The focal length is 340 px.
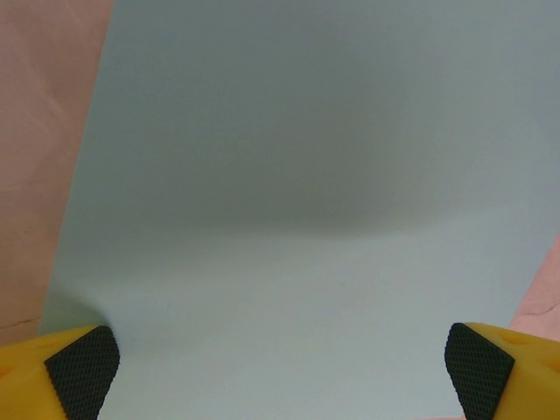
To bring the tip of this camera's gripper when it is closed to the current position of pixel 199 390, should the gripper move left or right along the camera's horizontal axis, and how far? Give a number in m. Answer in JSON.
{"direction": "left", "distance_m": 0.025}

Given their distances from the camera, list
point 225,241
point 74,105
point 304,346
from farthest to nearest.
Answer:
point 304,346, point 225,241, point 74,105

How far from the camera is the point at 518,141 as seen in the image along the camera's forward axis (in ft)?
0.418

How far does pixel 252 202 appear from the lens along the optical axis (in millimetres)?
96

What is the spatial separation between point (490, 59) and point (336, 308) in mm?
97

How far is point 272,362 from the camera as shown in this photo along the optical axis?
118 mm

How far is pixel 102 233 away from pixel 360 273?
8.2cm

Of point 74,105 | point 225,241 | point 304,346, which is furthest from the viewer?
point 304,346

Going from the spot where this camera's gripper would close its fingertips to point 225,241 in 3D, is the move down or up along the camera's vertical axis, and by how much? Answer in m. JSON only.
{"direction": "up", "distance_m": 0.027}

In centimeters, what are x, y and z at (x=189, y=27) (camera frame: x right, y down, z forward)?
(-1.9, -4.1, 7.6)

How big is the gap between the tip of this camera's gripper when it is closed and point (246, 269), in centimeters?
2.2

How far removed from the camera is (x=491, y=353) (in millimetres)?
73

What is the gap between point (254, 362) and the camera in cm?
11.5

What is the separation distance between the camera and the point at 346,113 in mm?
98

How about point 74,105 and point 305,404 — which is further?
point 305,404

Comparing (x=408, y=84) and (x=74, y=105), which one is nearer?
(x=74, y=105)

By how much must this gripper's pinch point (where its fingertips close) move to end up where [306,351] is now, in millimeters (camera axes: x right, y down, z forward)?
(10, 15, 29)

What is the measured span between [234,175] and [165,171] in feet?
0.057

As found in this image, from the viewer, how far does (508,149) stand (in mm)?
127

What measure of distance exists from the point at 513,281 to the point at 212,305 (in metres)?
0.139

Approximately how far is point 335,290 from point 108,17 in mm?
99

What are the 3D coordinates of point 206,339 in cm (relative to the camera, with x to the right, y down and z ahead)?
(-2.1, 3.9, 10.5)

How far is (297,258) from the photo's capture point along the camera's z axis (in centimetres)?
10.7

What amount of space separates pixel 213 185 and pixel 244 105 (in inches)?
0.87

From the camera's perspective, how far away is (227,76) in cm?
8.3

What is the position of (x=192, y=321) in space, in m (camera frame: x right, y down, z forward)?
(-0.024, 0.032, 0.101)

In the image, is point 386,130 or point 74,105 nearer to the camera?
point 74,105
